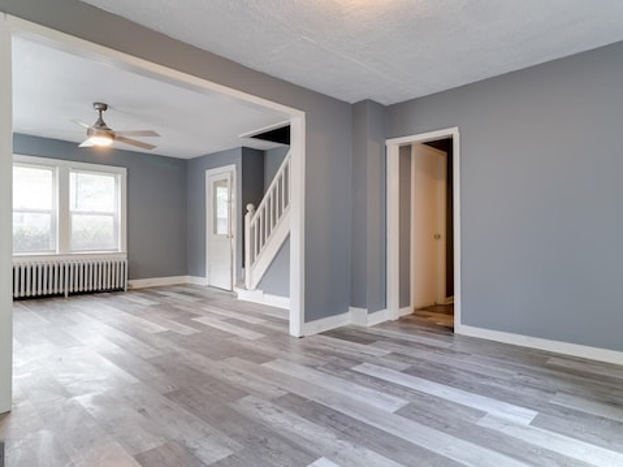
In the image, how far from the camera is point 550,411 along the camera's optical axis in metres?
2.06

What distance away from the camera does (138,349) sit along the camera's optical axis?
11.4 ft

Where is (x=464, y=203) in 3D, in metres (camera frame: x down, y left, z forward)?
(-0.32, -1.65, 3.74)

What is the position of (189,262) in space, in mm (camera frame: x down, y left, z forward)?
(614, 2588, 8110)

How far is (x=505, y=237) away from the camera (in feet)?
11.3

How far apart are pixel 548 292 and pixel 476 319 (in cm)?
75

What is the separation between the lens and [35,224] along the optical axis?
253 inches

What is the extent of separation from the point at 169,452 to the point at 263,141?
5.29 meters

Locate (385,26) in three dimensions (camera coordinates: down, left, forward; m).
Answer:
(-1.56, -0.57, 2.70)

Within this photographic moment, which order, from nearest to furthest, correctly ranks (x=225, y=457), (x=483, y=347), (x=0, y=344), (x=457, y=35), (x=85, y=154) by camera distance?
(x=225, y=457) < (x=0, y=344) < (x=457, y=35) < (x=483, y=347) < (x=85, y=154)

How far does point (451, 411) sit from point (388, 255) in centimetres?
243

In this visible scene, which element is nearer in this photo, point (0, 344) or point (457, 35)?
point (0, 344)

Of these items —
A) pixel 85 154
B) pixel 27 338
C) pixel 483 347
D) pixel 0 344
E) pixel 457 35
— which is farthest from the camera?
pixel 85 154

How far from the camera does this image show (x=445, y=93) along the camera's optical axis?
389 centimetres

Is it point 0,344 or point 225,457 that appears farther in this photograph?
point 0,344

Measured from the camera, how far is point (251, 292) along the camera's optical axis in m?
5.87

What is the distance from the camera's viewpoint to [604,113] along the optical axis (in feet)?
9.33

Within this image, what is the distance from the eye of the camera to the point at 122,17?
8.98 ft

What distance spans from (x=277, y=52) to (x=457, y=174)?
7.12ft

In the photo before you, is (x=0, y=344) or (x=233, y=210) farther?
(x=233, y=210)

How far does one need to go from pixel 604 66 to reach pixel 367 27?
204 centimetres

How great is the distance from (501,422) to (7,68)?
355 cm

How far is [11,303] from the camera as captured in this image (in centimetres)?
237
